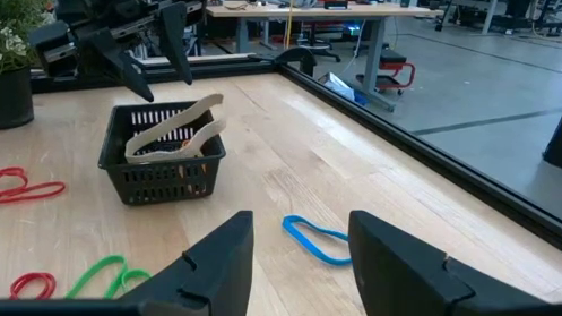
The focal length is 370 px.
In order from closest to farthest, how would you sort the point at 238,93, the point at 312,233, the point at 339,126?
the point at 312,233 → the point at 339,126 → the point at 238,93

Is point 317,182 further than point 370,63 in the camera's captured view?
No

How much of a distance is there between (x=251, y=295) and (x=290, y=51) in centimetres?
62.2

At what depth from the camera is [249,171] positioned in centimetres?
42.4

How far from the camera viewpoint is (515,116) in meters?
3.08

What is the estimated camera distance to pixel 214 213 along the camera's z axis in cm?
34.9

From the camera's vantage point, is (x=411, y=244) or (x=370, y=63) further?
(x=370, y=63)

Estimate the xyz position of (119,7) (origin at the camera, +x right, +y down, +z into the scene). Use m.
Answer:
(-0.157, -0.145, 0.347)

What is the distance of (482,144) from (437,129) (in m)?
0.31

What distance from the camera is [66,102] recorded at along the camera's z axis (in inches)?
22.91

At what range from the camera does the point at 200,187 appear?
0.36 meters

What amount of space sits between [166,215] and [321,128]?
11.14 inches

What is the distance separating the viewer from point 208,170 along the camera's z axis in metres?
0.35

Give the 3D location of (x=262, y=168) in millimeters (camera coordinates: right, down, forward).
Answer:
(-22, 12, 434)

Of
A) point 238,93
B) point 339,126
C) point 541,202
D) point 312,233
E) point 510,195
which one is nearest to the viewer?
point 312,233

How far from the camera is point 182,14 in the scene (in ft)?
1.24

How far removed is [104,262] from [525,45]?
20.471 ft

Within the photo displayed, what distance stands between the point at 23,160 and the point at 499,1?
6532mm

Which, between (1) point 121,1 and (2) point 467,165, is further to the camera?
(2) point 467,165

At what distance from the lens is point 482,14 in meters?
5.60

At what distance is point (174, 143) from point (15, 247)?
0.663 feet

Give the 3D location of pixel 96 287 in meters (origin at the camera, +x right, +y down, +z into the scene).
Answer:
(-0.136, 0.095, 0.261)

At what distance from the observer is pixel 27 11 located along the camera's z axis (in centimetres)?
42.7
